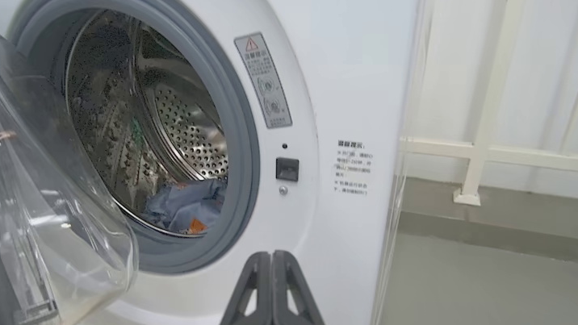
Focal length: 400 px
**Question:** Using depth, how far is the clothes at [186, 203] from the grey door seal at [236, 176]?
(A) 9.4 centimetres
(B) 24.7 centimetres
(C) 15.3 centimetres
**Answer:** (B) 24.7 centimetres

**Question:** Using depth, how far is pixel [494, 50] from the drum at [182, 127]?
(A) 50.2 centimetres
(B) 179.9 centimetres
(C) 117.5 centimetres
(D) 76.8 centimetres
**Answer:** (D) 76.8 centimetres

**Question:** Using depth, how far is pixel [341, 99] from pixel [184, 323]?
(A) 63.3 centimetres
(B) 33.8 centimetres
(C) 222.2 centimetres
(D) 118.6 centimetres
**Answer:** (B) 33.8 centimetres

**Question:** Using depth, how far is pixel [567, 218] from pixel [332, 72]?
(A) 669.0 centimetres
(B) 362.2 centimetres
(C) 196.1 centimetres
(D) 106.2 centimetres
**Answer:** (D) 106.2 centimetres

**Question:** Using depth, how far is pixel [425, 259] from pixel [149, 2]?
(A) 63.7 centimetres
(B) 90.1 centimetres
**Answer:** (B) 90.1 centimetres

